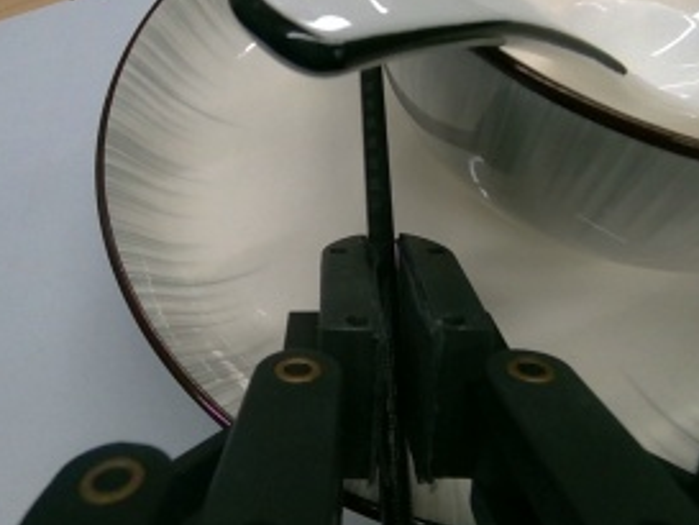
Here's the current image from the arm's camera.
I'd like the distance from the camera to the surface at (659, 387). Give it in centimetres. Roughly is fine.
Depth: 12 cm.
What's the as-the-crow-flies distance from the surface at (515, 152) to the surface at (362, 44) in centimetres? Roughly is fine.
About 4 cm.
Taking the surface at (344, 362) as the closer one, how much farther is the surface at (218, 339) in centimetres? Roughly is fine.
Depth difference is 4 cm.
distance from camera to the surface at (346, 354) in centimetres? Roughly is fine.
I'd say 7 cm.
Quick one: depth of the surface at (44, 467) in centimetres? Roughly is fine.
About 12 cm from the camera.
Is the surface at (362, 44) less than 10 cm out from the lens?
yes
